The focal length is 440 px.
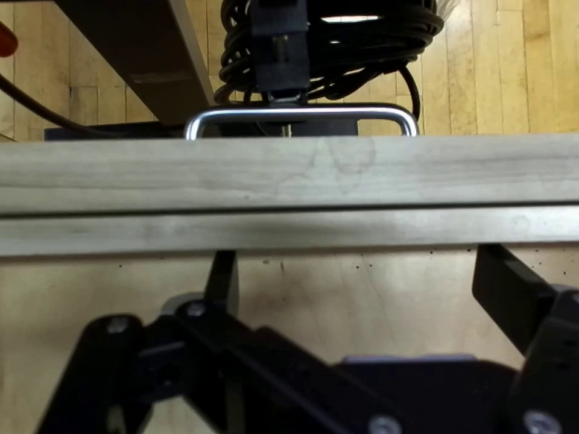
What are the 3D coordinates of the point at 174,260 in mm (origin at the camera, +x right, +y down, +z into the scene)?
(-60, 23, 229)

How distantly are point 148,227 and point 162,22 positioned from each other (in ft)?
0.864

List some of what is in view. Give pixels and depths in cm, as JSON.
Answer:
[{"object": "metal handle", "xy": [301, 111], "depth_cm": 19.6}]

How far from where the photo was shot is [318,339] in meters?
0.233

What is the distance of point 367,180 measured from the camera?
0.128 metres

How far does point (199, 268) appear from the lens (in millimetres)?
230

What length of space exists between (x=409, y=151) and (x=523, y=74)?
1.021 meters

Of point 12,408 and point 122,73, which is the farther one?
point 122,73

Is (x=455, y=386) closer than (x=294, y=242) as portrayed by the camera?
Yes

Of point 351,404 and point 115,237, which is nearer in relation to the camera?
point 351,404

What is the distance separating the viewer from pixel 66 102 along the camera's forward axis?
0.909m

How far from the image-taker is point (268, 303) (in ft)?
0.761

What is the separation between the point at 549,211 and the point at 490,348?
12.0cm

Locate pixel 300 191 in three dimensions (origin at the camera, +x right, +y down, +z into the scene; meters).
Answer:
(0.003, -0.007, 0.127)

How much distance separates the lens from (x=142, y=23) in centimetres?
34.2

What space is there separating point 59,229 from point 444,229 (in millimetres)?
124

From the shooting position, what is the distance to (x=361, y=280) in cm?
23.6

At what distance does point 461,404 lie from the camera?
83 millimetres
